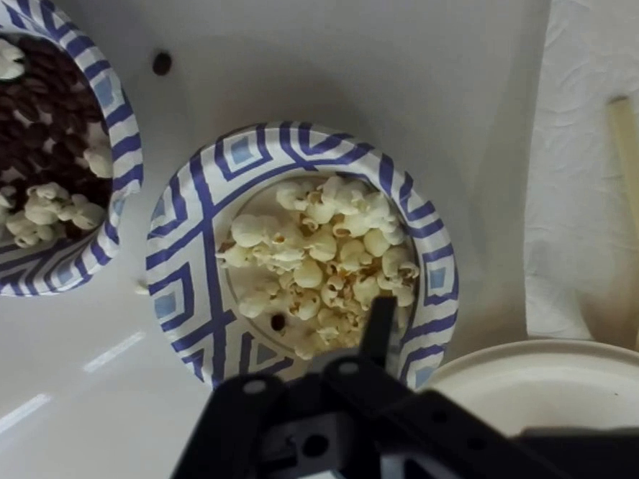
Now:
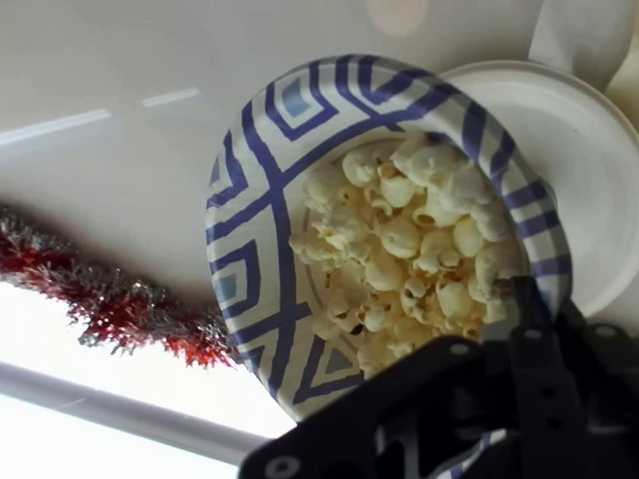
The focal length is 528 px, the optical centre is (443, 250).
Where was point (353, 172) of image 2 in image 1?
moved
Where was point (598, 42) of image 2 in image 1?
[601, 285]
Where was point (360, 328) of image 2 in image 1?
moved
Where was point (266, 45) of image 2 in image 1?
[185, 398]
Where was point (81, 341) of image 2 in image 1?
out of view
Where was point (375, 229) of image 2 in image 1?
moved
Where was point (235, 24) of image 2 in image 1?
[139, 385]
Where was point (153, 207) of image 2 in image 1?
out of view
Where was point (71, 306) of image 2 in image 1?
out of view
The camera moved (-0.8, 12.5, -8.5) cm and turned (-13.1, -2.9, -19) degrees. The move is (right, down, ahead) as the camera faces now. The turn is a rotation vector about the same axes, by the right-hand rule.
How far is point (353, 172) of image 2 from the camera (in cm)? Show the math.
In image 1: it moved, so can't triangulate
Estimated depth ≈ 19.9 cm
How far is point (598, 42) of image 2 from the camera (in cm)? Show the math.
In image 1: (601, 285)
Lens distortion: small
Without the rotation = (601, 285) rotated by (13.1, 2.9, 19) degrees = (630, 221)
Shift in y = 221 - 42 = 179 px
Pixels from centre = 221 - 250 = -29 px
Depth = (focal length × move down - pixels from centre × move ahead) / shift = (528 × 12.5 - (-29) × (-8.5)) / 179 = (6600 - 246.5) / 179 = 6353.5 / 179 = 35.5 cm
